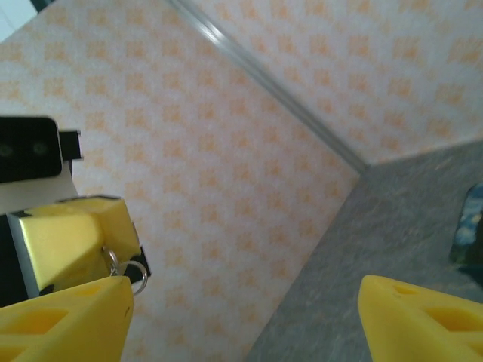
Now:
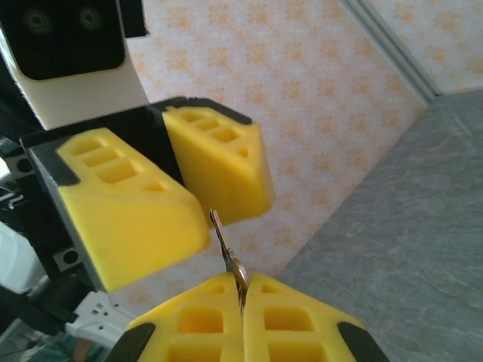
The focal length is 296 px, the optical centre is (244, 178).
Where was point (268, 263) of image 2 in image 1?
[235, 345]
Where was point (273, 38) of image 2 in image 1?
[221, 129]
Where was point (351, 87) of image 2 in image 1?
[293, 165]
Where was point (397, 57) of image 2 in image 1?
[327, 138]
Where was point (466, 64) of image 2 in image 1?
[380, 141]
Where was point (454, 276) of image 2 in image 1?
hidden
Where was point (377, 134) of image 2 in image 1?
[323, 204]
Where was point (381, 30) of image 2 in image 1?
[311, 118]
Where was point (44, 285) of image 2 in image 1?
out of view
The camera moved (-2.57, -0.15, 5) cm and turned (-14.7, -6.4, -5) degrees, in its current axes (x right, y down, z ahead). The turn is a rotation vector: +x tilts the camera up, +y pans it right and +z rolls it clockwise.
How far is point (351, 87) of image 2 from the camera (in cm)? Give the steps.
Same point in image 1: (293, 165)
Lens distortion: small
Corrected for the turn = (293, 165) rotated by (14.7, 6.4, 5) degrees = (335, 91)
Disparity in x = 335 - 351 = -16 px
Pixels from centre = 335 - 244 = 91 px
Depth = (focal length · move right - pixels from centre · move ahead) / disparity = (296 · (-2.57) - 91 · 5) / (-16) = (-760.72 - 455) / (-16) = -1215.72 / (-16) = 76.0 cm
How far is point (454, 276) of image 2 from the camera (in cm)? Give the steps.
Same point in image 1: hidden, so can't triangulate
Depth ≈ 39.3 cm
